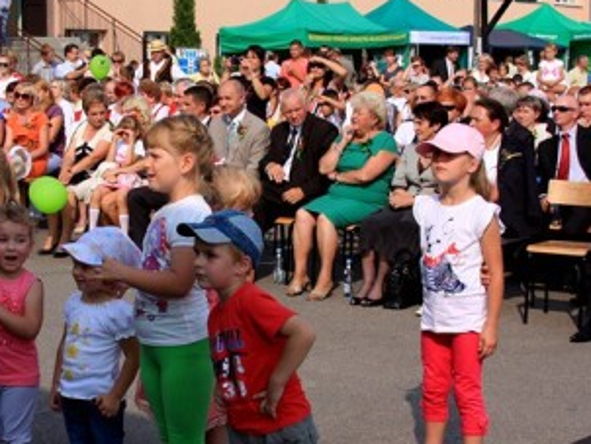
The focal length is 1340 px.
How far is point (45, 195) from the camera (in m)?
7.191
